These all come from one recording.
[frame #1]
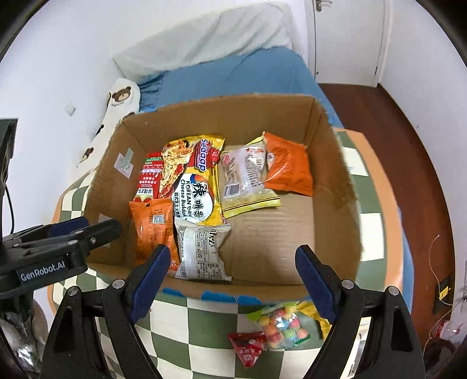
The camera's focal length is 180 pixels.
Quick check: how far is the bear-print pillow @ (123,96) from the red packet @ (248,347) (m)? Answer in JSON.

{"answer_m": 1.913}

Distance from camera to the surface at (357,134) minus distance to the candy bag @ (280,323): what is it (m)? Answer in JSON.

{"answer_m": 0.131}

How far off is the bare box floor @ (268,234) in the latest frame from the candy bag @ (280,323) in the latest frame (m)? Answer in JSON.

{"answer_m": 0.171}

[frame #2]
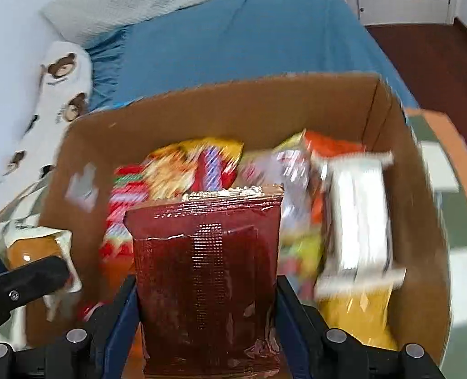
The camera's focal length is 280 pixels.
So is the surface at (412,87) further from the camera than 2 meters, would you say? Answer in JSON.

{"answer": false}

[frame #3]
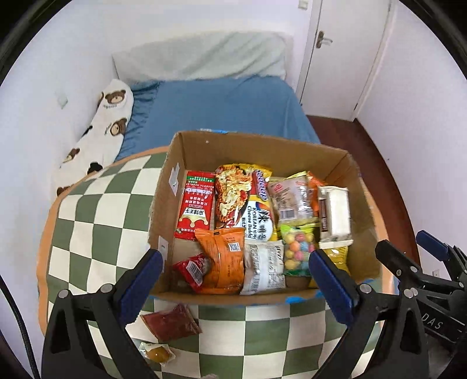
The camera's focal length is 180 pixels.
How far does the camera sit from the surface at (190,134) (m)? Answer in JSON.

{"answer_m": 0.386}

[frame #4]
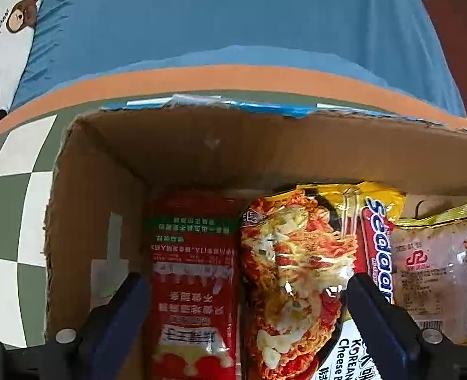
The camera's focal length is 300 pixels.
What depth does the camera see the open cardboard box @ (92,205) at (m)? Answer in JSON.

{"answer_m": 0.145}

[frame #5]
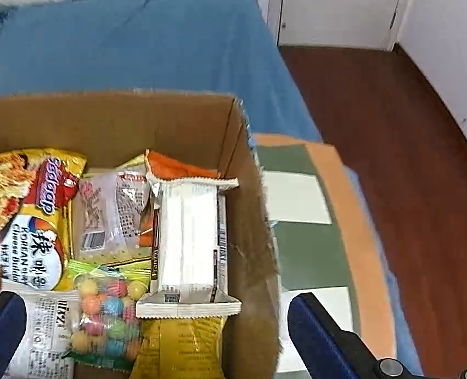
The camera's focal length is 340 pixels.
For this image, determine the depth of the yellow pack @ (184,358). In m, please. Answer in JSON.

{"answer_m": 0.284}

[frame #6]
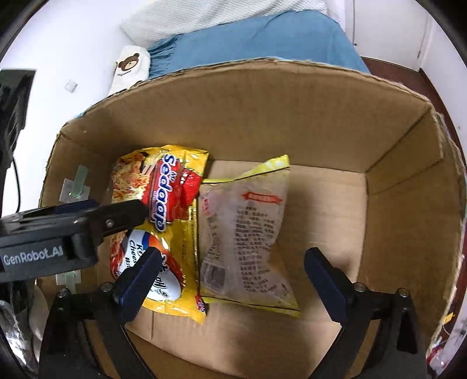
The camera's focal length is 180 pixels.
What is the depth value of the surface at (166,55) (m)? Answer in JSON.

{"answer_m": 1.087}

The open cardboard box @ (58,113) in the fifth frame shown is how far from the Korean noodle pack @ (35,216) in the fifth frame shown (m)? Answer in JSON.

{"answer_m": 0.123}

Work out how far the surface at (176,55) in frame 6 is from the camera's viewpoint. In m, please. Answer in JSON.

{"answer_m": 1.023}

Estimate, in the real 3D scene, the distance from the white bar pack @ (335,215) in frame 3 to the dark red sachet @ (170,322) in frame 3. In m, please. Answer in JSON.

{"answer_m": 0.416}

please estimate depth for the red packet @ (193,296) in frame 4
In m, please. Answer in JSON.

{"answer_m": 0.211}

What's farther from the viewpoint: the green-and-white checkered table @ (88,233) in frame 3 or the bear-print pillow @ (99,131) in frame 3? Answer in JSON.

{"answer": "bear-print pillow"}

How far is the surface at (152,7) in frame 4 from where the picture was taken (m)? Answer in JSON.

{"answer_m": 0.823}

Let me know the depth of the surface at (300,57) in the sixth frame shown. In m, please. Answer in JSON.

{"answer_m": 0.627}

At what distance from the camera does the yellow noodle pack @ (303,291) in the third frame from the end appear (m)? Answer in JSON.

{"answer_m": 0.180}

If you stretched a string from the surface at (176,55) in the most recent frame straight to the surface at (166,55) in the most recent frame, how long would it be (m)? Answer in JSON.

{"answer_m": 0.169}

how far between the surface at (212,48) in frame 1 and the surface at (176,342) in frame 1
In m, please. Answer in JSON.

{"answer_m": 2.066}

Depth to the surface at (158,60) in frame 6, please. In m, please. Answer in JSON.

{"answer_m": 1.106}

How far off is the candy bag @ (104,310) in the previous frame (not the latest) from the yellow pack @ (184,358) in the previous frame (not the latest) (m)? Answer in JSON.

{"answer_m": 0.093}

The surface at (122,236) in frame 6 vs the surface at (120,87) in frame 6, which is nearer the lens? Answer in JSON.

{"answer": "surface at (122,236) in frame 6"}

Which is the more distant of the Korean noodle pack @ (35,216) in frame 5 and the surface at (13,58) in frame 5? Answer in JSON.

{"answer": "surface at (13,58) in frame 5"}

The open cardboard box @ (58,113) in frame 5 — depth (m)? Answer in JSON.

{"answer_m": 0.339}

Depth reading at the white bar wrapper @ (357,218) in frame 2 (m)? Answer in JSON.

{"answer_m": 0.242}

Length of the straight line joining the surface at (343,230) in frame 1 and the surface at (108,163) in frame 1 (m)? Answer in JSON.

{"answer_m": 0.440}

